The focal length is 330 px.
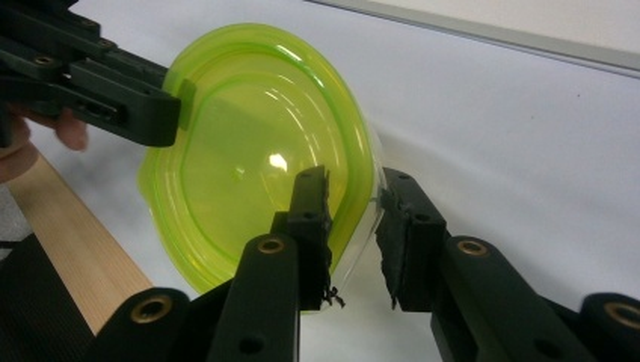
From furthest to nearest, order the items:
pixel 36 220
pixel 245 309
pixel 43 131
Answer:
pixel 43 131, pixel 36 220, pixel 245 309

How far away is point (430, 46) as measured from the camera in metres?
0.21

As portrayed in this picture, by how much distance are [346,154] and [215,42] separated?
6.4cm

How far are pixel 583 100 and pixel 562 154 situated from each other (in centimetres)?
3.5

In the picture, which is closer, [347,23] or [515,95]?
[515,95]

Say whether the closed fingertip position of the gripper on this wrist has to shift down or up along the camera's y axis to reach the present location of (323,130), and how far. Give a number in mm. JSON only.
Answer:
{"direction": "up", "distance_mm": 23}

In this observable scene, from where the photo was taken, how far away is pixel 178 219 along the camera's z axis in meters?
0.13

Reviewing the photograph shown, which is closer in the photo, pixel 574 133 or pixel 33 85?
pixel 33 85

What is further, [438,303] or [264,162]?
[264,162]

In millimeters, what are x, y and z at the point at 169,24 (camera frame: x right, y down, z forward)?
(-146, -153, 319)

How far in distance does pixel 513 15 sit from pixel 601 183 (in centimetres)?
10.7

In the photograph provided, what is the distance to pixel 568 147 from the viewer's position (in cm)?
15.8

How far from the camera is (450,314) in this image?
0.07 m

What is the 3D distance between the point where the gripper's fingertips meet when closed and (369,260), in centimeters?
5.9

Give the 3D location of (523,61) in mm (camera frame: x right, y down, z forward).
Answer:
(117, -69, 187)

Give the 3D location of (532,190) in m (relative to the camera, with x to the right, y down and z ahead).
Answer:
(0.100, 0.005, 0.153)

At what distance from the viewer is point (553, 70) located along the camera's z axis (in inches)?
7.04

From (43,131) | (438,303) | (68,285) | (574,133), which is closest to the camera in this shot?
(438,303)

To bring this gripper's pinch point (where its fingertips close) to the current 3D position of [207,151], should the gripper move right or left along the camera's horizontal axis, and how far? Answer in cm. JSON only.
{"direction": "left", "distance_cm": 5.2}

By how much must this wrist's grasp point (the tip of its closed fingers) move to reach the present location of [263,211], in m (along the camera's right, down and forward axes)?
(-0.029, 0.005, 0.007)

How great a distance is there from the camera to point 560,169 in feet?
0.51

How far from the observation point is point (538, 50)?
0.18 meters

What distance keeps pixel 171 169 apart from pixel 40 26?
0.09 m

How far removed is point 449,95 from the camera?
0.626 feet

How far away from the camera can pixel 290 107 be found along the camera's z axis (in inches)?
4.53

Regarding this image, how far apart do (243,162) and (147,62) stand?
0.08 meters

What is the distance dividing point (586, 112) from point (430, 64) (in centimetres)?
8.6
